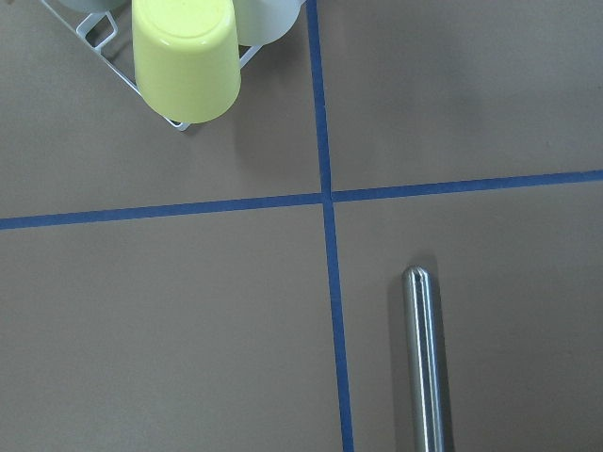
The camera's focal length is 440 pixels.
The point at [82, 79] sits 41 cm from the camera.
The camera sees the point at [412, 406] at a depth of 39 cm.
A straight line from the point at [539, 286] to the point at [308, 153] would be 24 cm long.
